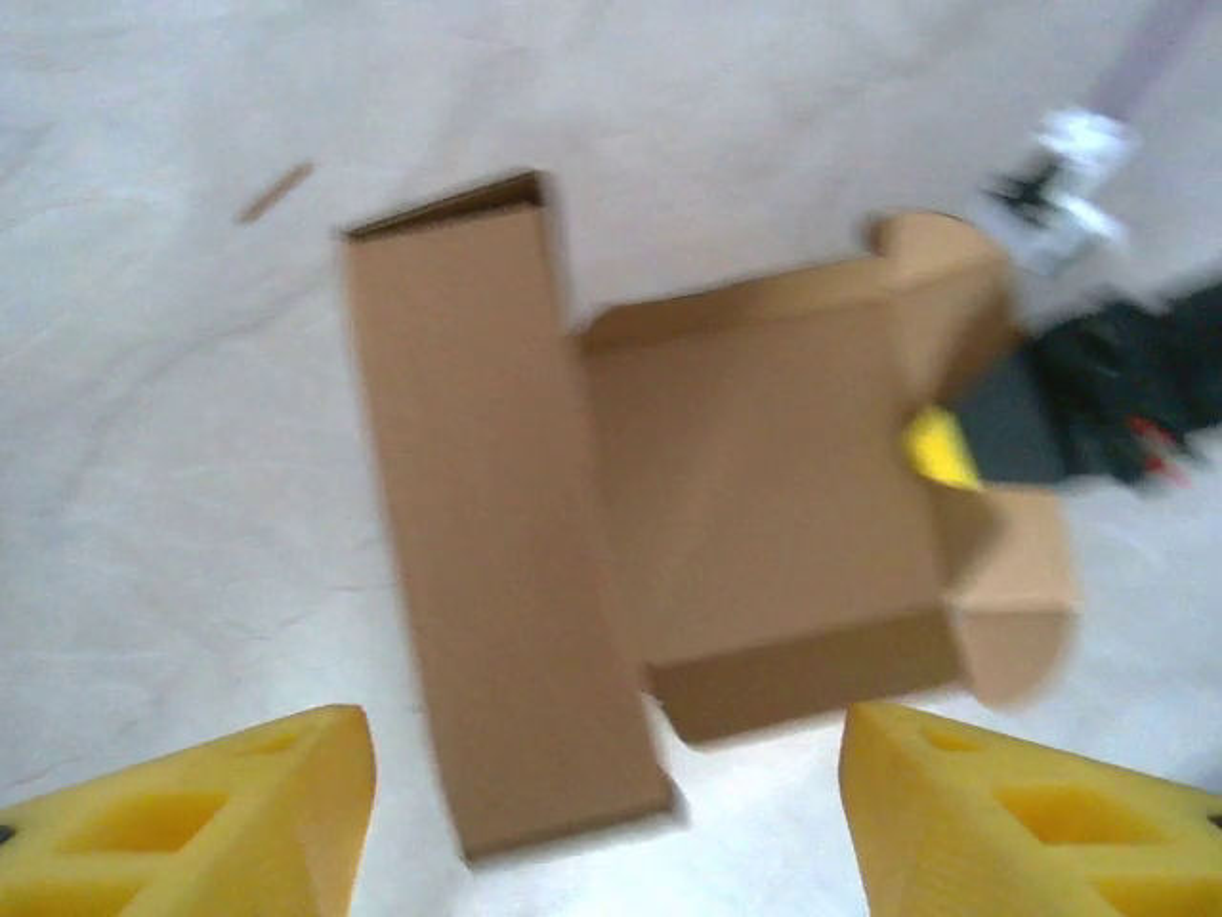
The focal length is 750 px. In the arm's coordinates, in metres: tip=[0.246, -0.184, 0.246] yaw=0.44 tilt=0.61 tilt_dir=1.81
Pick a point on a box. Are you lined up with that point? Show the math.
Box: at (663, 501)
Going straight down, the gripper lands at: (556, 665)
Gap right in the picture ≈ 0.058 m
Gap up in the picture ≈ 0.051 m
Picture right, in the arm's axes = (cos(yaw), sin(yaw)) = (cos(0.44), sin(0.44)) = (0.905, 0.426)
Picture up, in the arm's axes = (-sin(yaw), cos(yaw)) = (-0.426, 0.905)
Move = gap right × picture right + gap up × picture up = 0.058 × (0.905, 0.426) + 0.051 × (-0.426, 0.905) = (0.031, 0.071) m
Target = tip + move = (0.246, -0.184) + (0.031, 0.071) = (0.277, -0.113) m
Distance to move = √(0.031² + 0.071²) = 0.077 m
Lined up (within 0.02 m)? 0.077 ≥ 0.02, so no
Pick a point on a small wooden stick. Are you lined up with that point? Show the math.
Small wooden stick: at (298, 172)
Going straight down, the gripper lands at: (556, 665)
Gap right in the picture ≈ -0.103 m
Gap up in the picture ≈ 0.195 m
Picture right, in the arm's axes = (cos(yaw), sin(yaw)) = (cos(0.44), sin(0.44)) = (0.905, 0.426)
Picture up, in the arm's axes = (-sin(yaw), cos(yaw)) = (-0.426, 0.905)
Move = gap right × picture right + gap up × picture up = -0.103 × (0.905, 0.426) + 0.195 × (-0.426, 0.905) = (-0.176, 0.133) m
Target = tip + move = (0.246, -0.184) + (-0.176, 0.133) = (0.070, -0.051) m
Distance to move = √((-0.176)² + 0.133²) = 0.221 m
Lined up (within 0.02 m)? 0.221 ≥ 0.02, so no
